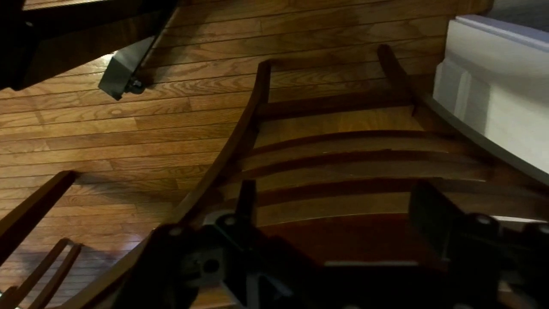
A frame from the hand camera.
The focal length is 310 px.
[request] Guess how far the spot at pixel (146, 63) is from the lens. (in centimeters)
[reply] 112.2 centimeters
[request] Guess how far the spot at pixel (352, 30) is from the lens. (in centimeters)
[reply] 103.3 centimeters
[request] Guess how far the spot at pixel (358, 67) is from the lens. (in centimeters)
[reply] 108.9 centimeters
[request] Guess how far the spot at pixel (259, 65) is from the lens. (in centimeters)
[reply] 109.2 centimeters
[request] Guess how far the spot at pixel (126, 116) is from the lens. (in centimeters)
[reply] 123.0 centimeters
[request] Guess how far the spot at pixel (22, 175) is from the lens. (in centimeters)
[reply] 139.8 centimeters
